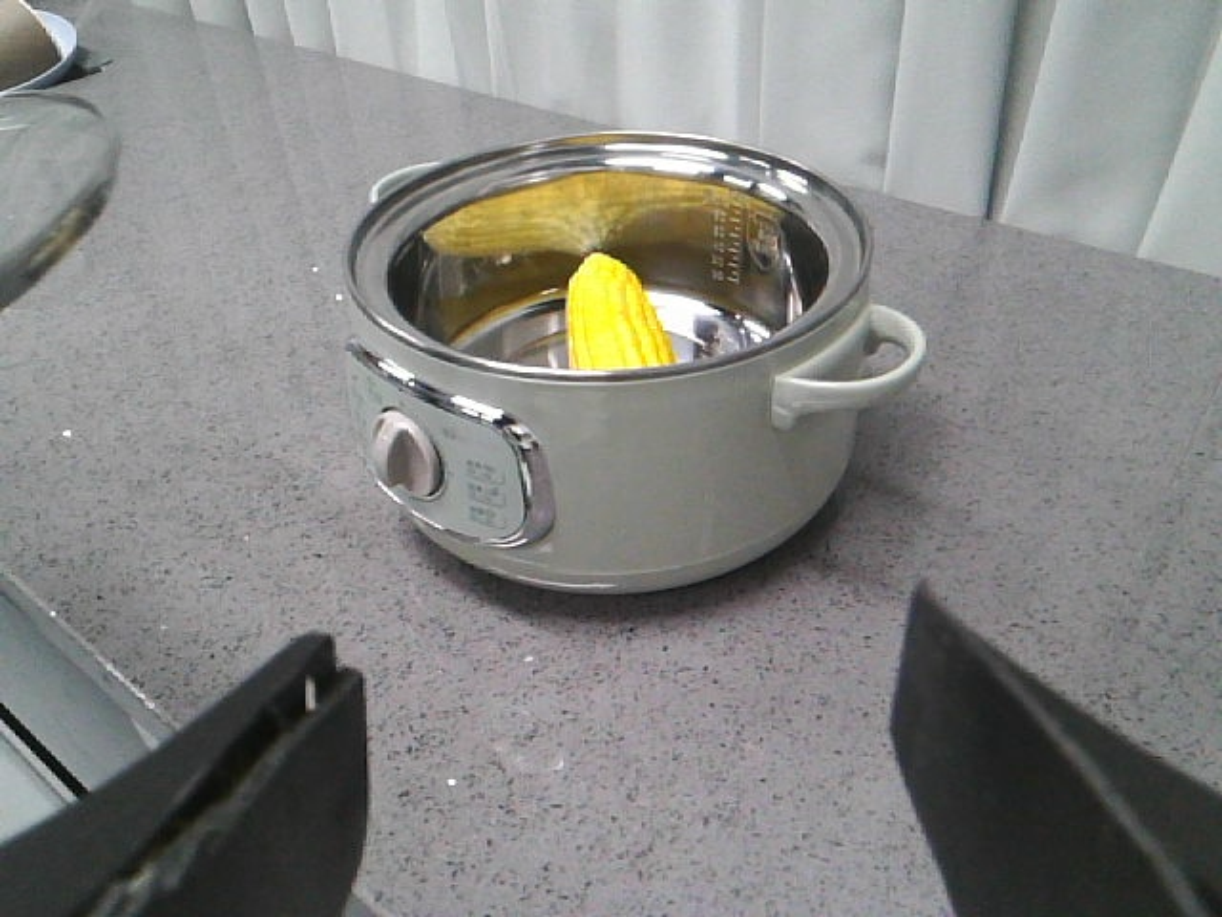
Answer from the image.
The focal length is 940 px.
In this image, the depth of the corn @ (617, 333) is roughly 0.438 m.
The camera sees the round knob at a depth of 0.391 m.
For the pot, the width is 0.235 m.
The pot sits 0.366 m from the camera.
